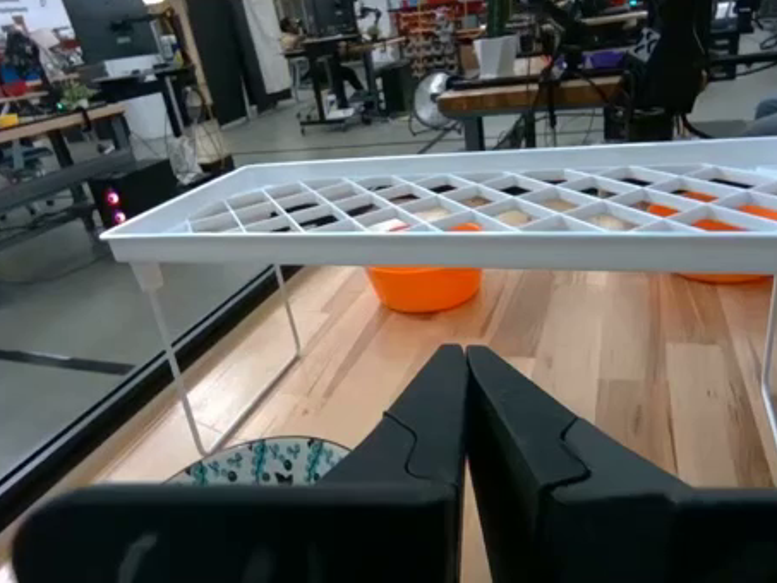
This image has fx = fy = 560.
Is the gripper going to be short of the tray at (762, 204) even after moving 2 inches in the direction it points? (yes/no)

Yes.

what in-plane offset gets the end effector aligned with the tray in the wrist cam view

Right: 4.7 inches, up: 0.4 inches.

